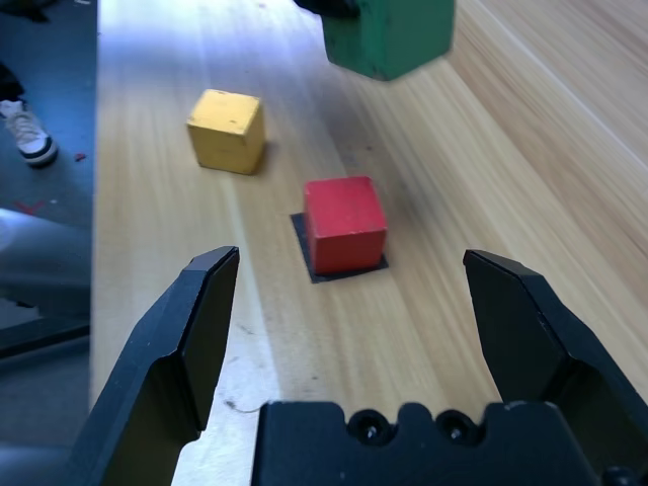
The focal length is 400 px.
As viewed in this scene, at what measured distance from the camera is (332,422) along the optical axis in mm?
60

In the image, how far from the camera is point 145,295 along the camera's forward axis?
0.222 meters

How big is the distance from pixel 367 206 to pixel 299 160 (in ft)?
0.297

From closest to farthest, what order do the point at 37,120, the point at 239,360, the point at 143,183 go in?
the point at 239,360
the point at 143,183
the point at 37,120

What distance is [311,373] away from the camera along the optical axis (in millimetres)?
201

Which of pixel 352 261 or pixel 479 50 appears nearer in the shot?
pixel 352 261

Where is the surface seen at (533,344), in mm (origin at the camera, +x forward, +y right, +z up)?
(95, 51, -25)

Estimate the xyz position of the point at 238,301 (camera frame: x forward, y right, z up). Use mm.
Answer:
(223, -45, -33)

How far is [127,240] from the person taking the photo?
24.1 centimetres

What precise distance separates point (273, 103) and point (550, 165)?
0.216 m

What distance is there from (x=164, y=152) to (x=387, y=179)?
0.160 metres

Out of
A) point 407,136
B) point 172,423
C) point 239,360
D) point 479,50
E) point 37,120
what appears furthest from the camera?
point 37,120

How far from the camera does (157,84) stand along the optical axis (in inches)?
12.80

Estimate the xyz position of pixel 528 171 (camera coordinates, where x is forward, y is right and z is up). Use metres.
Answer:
(0.287, 0.152, 0.052)

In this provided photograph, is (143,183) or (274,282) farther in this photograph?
(143,183)

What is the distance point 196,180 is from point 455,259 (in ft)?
0.578

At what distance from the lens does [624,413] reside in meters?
0.073

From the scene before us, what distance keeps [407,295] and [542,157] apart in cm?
16.5

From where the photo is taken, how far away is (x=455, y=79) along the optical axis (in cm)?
35.0

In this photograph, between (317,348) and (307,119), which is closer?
(317,348)

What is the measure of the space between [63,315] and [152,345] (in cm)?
49.6

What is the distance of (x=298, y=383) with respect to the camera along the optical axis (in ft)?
0.647

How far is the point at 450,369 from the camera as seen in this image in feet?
0.666
